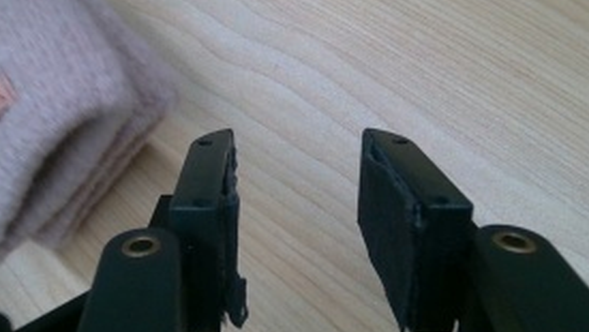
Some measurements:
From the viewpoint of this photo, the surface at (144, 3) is 20.6 cm away.
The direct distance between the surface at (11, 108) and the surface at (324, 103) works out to 11.3 cm.
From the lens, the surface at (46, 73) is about 12.9 cm away.
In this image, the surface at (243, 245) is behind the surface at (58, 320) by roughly 10.9 cm.
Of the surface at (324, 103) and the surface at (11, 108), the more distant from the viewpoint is the surface at (324, 103).
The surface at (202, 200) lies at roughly 7.3 cm from the camera.
